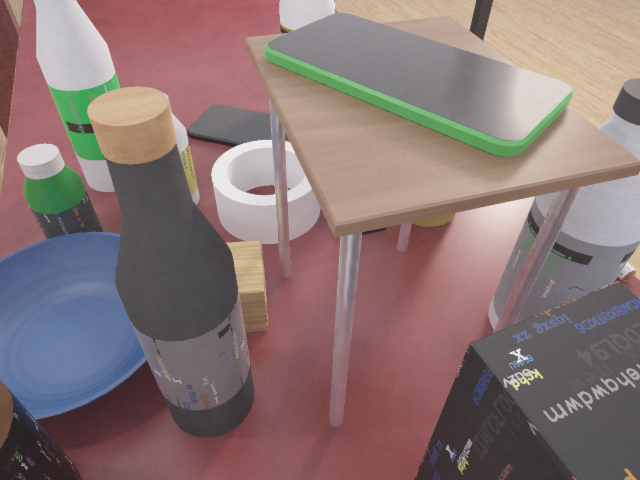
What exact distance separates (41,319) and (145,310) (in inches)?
8.42

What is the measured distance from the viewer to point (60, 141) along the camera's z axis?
0.578 metres

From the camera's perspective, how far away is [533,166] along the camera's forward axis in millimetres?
207

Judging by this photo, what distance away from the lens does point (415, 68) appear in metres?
0.253

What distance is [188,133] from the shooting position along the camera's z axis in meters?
0.582

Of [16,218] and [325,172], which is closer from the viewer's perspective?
[325,172]

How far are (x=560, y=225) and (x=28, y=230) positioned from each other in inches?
18.13

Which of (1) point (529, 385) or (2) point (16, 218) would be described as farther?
(2) point (16, 218)

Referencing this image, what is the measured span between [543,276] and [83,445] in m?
0.327

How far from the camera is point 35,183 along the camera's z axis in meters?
0.382

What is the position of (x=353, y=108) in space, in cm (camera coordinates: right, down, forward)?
(1.6, -6.5, 24.0)

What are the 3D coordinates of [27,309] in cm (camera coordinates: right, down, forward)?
(-23.6, 5.6, 39.2)

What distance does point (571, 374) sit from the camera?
155 mm

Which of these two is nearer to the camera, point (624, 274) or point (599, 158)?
point (599, 158)

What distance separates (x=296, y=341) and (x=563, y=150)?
0.242 m

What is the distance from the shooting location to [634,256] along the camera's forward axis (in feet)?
4.319

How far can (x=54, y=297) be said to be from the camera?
0.403 meters
